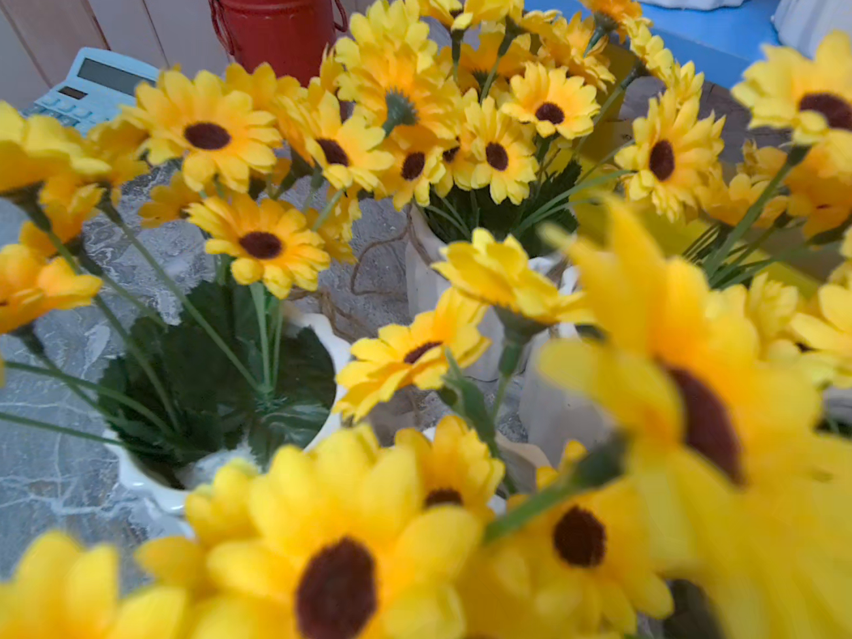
If you stood in front of the camera facing into its lens, which hand would be on the side of the bloom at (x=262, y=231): right or left?
(A) right
(B) left
(A) right

Should a rope on the bloom be pulled leftwards to centre it in the frame?
(A) no
(B) yes
(A) no

